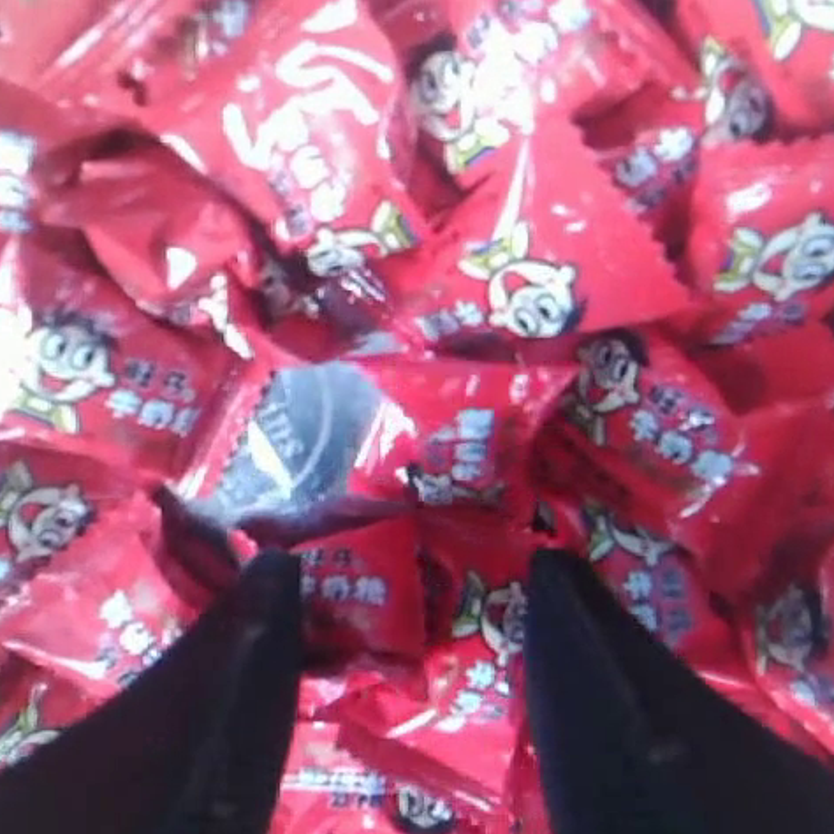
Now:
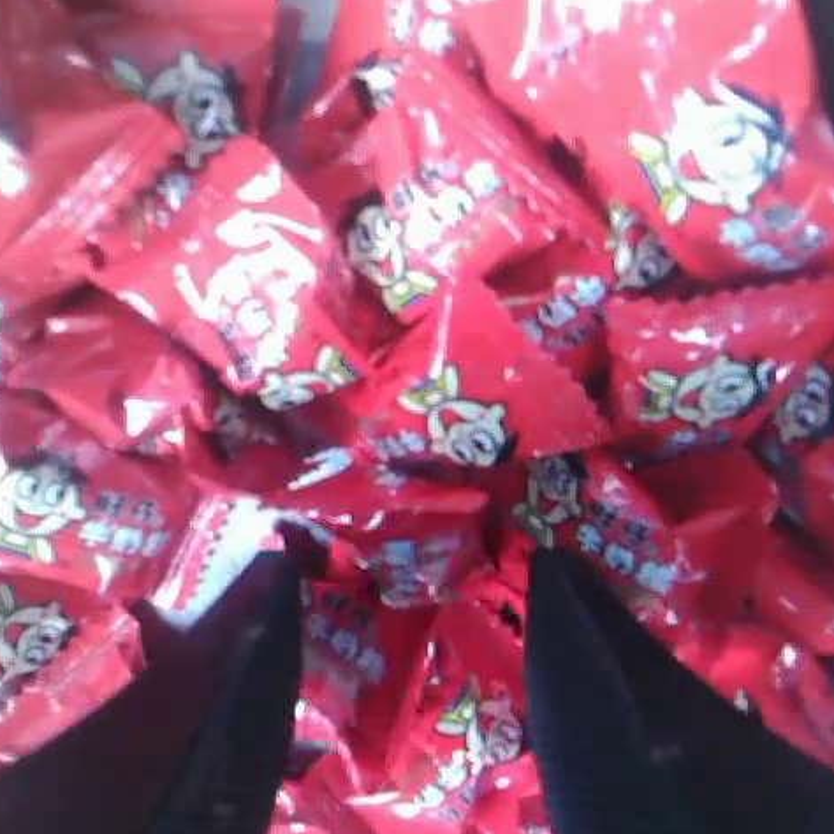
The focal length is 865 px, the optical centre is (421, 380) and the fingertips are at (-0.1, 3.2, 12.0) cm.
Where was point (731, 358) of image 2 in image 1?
[824, 216]
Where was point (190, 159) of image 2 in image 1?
out of view
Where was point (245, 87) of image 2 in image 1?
out of view
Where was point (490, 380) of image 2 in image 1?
[562, 238]
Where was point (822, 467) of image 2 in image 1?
out of view
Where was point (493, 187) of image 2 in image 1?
[581, 22]
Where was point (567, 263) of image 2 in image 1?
[650, 115]
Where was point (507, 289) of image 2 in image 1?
[589, 137]
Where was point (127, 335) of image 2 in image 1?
[169, 182]
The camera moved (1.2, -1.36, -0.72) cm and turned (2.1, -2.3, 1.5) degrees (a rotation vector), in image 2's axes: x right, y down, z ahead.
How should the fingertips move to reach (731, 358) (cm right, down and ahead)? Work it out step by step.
Match in image 1: (824, 216)
Lens distortion: small
Corrected for the turn = (824, 216) rotated by (-2.1, 2.3, -1.5) degrees = (860, 235)
Parallax in x = 860 - 731 = 129 px
Pixels from centre = 860 - 421 = 439 px
Depth = (focal length * move right - pixels from centre * move ahead) / parallax = (865 * 1.2 - 439 * (-0.72)) / 129 = (1038 - (-316.08)) / 129 = 1354.08 / 129 = 10.5 cm
Right of the camera = (x - centre x) * depth / focal length = (731 - 421) * 10.5 / 865 = 3.8 cm
Down from the camera = (y - centre y) * depth / focal length = (358 - 380) * 10.5 / 865 = -0.3 cm
From the fingertips = (right, down, depth) - fingertips = (3.8, -0.3, 10.5) - (-0.1, 3.2, 12.0) = (3.9, -3.5, -1.5) cm
Would closing now pinch that exact spot? no
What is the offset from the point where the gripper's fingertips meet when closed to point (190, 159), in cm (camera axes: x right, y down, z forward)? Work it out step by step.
Match in image 1: out of view, so can't triangulate
Depth by eye: about 10.7 cm
Right of the camera = (x - centre x) * depth / focal length = (190 - 421) * 10.7 / 865 = -2.9 cm
Down from the camera = (y - centre y) * depth / focal length = (159 - 380) * 10.7 / 865 = -2.7 cm
From the fingertips = (right, down, depth) - fingertips = (-2.9, -2.7, 10.7) - (-0.1, 3.2, 12.0) = (-2.8, -5.9, -1.3) cm
Would closing now pinch that exact spot? no
